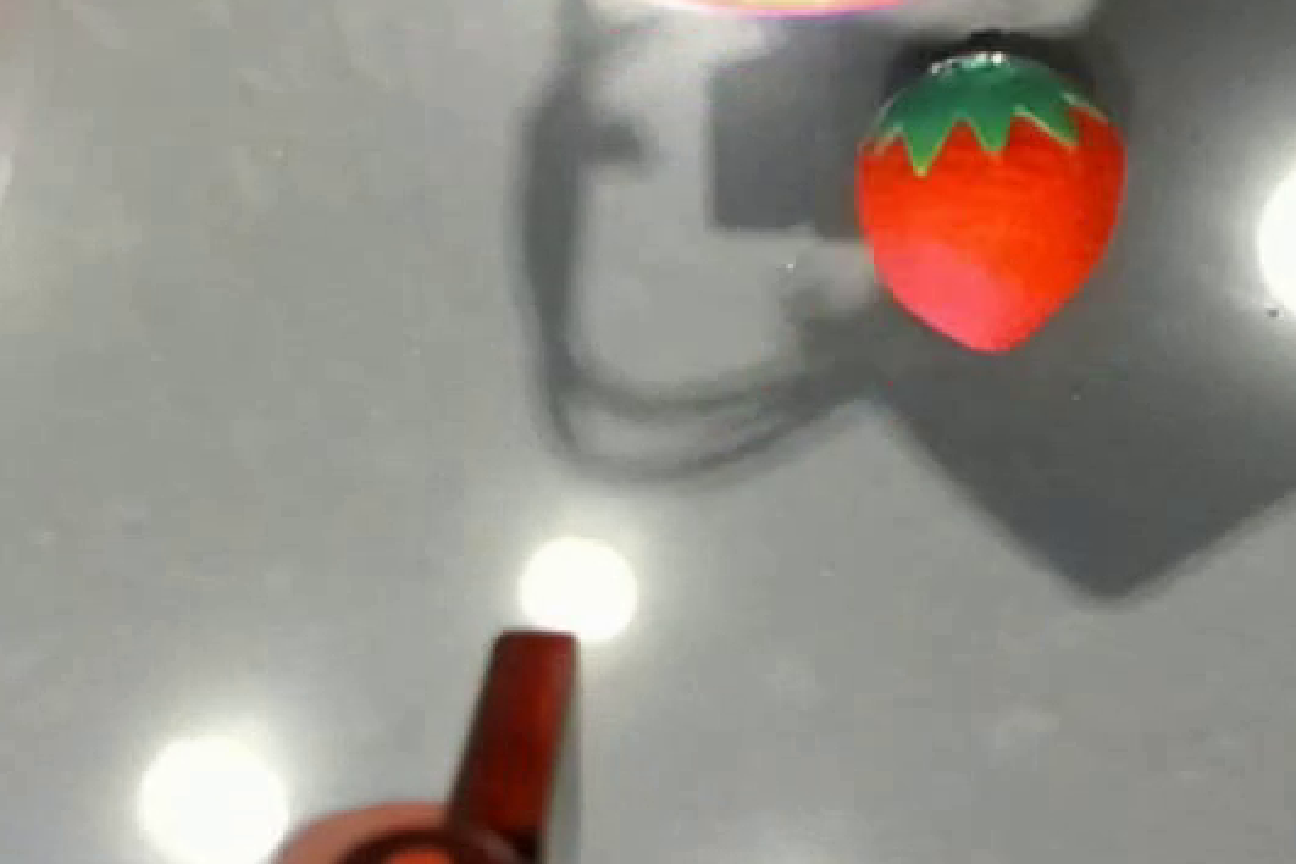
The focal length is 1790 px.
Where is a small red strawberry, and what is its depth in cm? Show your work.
Location: (992, 167)
Endpoints: (888, 290), (1083, 95)
Size in the image = sqrt((1083 - 888)^2 + (290 - 95)^2) = 276 px
True size ≈ 4.6 cm
Distance from the camera = focal length * true size / size in the image = 1790 * 4.6 / 276 = 29.8 cm
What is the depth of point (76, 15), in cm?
33.8
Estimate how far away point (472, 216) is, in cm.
34.8
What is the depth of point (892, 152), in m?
0.302
